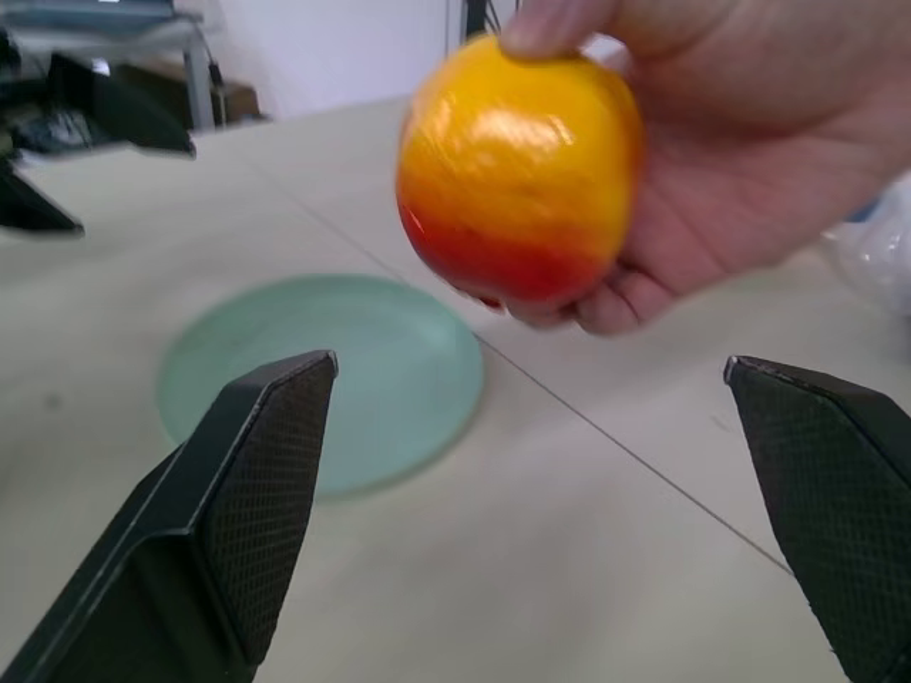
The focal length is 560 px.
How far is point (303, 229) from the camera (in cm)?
51.5
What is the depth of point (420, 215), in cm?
13.9
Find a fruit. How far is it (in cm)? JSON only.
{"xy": [515, 171], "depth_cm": 12.6}
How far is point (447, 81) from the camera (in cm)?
13.1
